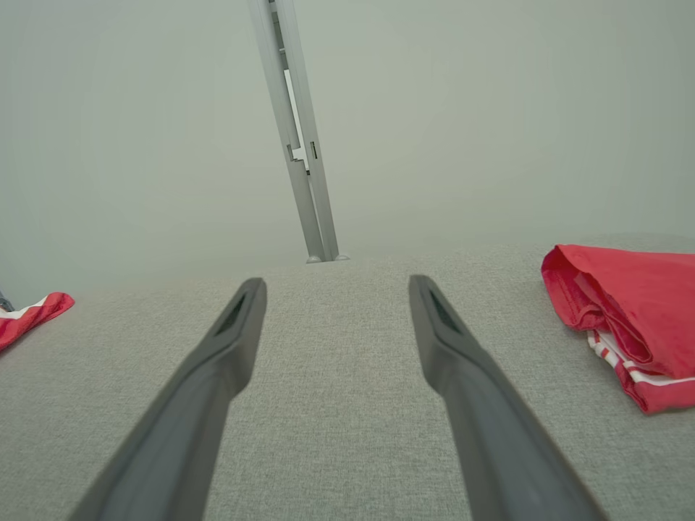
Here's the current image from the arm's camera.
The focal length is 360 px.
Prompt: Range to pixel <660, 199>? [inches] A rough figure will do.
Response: Somewhere near 28 in.

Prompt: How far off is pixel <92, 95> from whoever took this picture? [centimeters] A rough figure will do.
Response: Roughly 74 cm from the viewpoint.

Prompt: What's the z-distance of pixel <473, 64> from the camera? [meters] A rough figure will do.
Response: I'd say 0.65 m.

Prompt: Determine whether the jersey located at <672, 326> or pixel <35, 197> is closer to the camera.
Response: Should be the jersey located at <672, 326>.

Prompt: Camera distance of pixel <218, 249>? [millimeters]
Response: 880 mm, roughly.

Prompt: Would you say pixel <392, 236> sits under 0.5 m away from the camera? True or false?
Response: false

